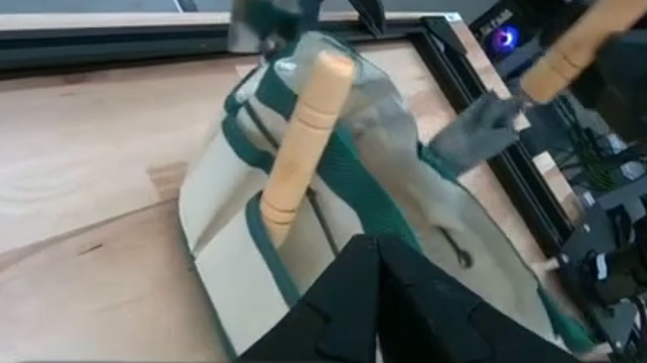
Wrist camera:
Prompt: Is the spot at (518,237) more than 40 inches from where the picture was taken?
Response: No

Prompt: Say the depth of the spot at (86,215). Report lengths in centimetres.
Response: 29.4

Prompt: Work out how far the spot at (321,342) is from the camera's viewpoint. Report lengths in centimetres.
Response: 6.2

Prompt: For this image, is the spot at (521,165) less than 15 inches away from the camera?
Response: No

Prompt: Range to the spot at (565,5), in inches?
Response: 12.0

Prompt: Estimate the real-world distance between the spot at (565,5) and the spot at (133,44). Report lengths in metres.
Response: 0.276

